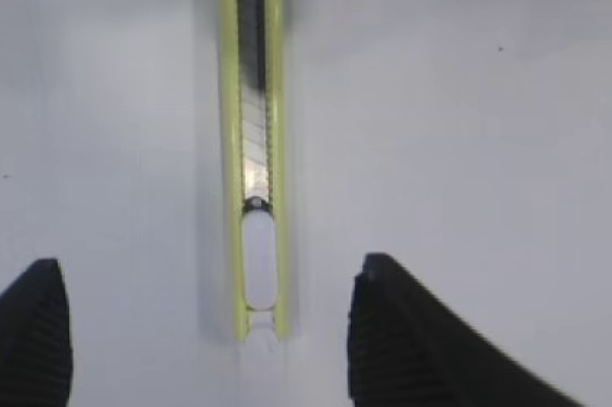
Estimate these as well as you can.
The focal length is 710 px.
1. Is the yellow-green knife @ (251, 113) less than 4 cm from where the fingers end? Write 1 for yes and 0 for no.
0
